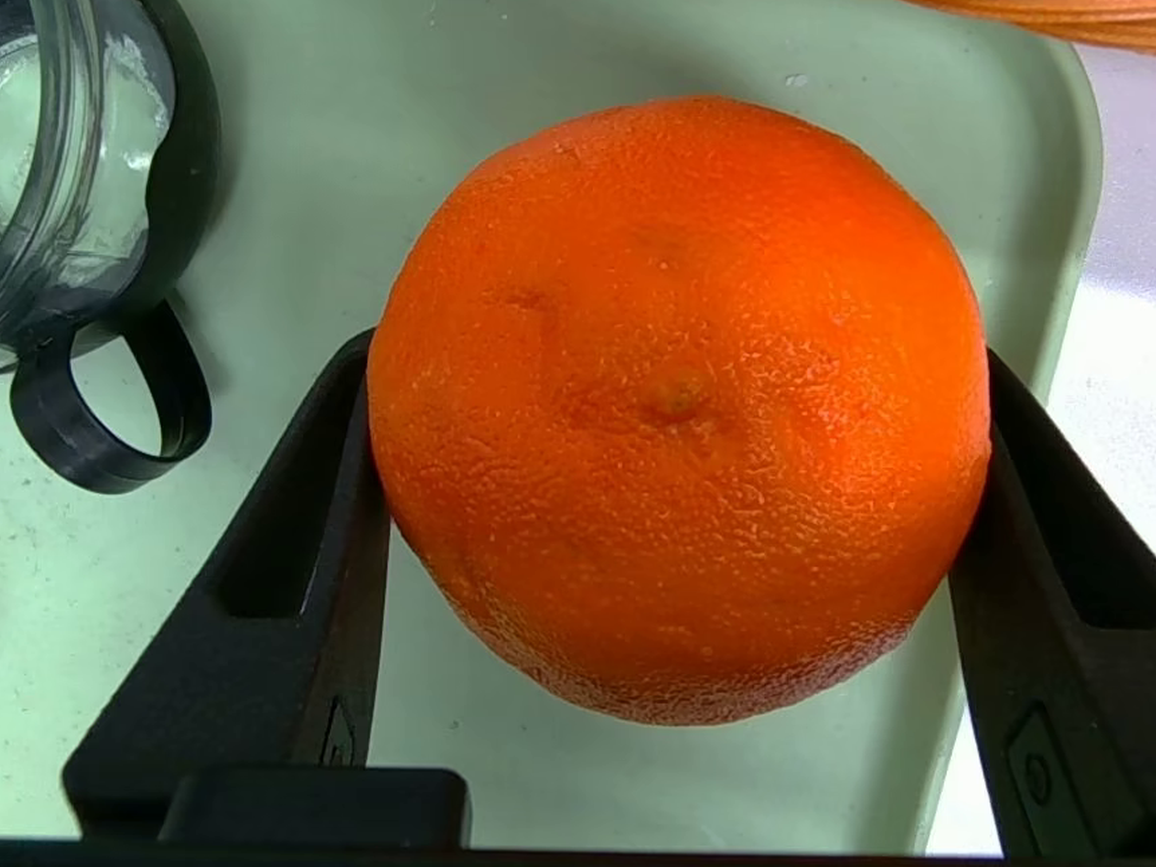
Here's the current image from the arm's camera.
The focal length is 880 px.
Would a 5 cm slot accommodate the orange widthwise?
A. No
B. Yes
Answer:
A
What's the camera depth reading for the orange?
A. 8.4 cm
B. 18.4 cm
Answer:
A
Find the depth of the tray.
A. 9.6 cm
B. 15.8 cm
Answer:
B
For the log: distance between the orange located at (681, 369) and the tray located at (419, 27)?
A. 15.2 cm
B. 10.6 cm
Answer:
B
